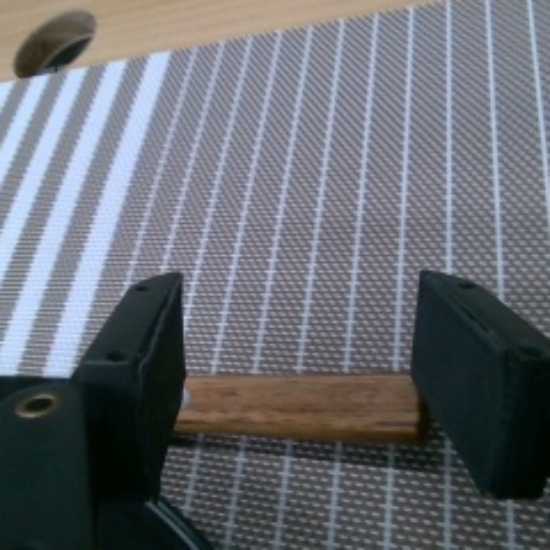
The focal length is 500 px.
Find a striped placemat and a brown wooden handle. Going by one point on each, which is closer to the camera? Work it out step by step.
Striped placemat: pixel (303, 163), depth ≈ 16.8 cm
Brown wooden handle: pixel (324, 406), depth ≈ 12.2 cm
Depths: 12.2 < 16.8
Answer: brown wooden handle
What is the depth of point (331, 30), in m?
0.192
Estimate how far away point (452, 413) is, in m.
0.083
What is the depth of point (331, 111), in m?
0.174
